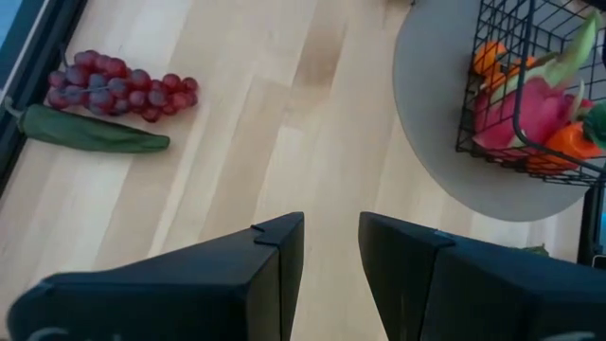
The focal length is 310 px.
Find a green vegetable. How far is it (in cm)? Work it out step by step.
Pixel: (62, 128)
Edge pixels: (80, 148), (88, 117)
Span in pixels = sqrt((88 - 80)^2 + (148 - 117)^2) = 32 px
Actual span: about 3.2 cm
Distance from the camera = focal length * actual span / span in pixels = 310 * 3.2 / 32 = 31.0 cm
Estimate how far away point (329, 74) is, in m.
0.396
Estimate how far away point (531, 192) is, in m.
0.441
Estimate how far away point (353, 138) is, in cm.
39.0
